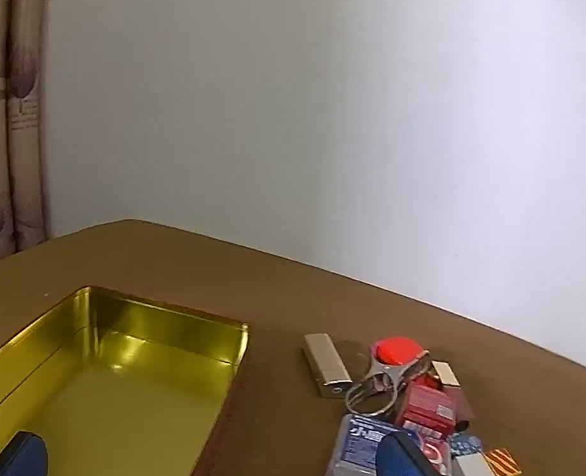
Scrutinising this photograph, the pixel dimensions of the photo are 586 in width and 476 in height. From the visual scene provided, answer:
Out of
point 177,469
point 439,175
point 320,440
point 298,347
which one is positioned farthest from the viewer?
point 439,175

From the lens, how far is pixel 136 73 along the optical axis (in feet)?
2.23

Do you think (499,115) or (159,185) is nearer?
(499,115)

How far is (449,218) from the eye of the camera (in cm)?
54.1

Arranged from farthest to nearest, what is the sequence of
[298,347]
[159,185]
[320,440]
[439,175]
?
1. [159,185]
2. [439,175]
3. [298,347]
4. [320,440]

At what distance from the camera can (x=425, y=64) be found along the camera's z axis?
0.49 metres

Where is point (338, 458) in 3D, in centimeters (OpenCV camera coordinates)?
(3.8, 15.2, 24.5)

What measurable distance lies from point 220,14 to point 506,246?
571mm

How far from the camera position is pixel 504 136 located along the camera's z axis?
0.48 meters

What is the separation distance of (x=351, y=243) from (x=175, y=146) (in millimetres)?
363

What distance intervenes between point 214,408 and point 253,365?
0.07 meters

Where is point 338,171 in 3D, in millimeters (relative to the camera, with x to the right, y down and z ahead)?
(71, -102, 594)

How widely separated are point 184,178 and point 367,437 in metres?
0.57

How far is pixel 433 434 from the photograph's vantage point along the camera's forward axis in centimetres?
28.5

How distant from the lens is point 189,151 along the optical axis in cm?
68.8

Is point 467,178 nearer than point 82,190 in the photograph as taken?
Yes

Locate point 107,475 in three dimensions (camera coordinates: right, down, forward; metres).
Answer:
(-0.126, 0.164, 0.213)

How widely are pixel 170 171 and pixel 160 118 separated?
0.11 meters

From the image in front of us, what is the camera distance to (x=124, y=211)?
786 millimetres

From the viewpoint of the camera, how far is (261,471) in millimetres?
256

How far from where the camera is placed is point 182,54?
638 mm

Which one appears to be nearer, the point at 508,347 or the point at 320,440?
the point at 320,440

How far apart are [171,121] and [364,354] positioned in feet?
1.73
